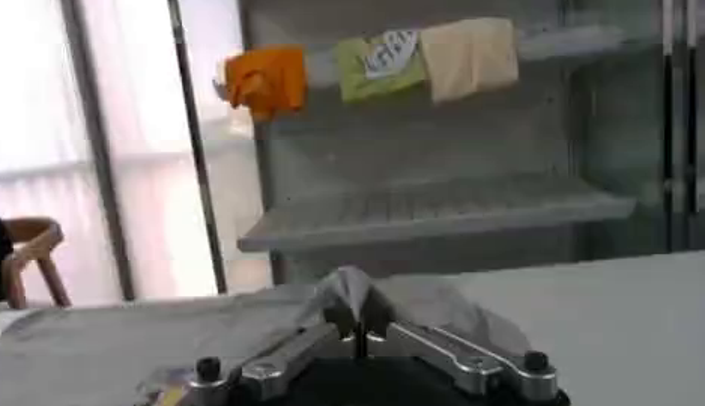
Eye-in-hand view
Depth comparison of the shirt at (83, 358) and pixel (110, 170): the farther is pixel (110, 170).
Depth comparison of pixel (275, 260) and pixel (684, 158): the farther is pixel (275, 260).
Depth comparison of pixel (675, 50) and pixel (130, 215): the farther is pixel (130, 215).
